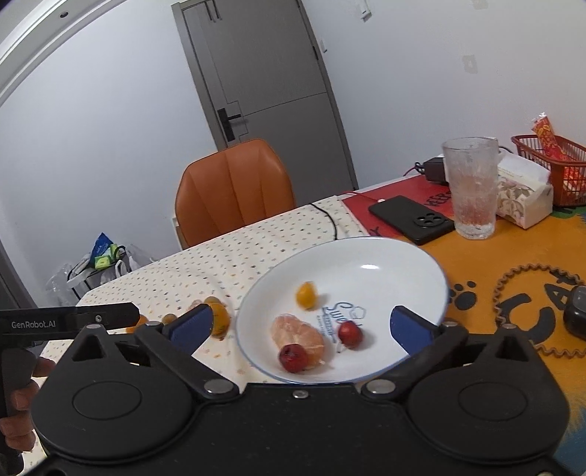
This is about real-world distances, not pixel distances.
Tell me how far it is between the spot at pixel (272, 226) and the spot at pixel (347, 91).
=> 52.2 inches
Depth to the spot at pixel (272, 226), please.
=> 22.5 inches
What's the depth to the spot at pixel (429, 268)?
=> 9.7 inches
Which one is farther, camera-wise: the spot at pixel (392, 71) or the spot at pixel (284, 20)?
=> the spot at pixel (284, 20)
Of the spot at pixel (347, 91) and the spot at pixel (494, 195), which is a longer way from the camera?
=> the spot at pixel (347, 91)
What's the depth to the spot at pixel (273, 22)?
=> 58.9 inches
